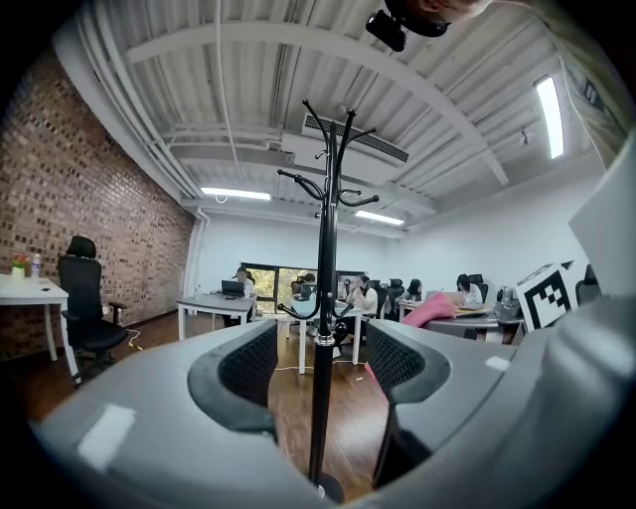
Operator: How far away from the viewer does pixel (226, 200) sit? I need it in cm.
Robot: ~285.8 cm
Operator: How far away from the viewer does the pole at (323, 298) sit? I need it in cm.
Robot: ~36.5 cm
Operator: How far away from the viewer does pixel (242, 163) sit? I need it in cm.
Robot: ~189.4 cm
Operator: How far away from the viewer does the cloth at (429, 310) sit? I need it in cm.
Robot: ~16.4 cm
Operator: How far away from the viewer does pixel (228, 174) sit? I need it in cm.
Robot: ~250.9 cm
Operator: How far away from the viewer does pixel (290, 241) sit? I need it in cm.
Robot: ~393.6 cm
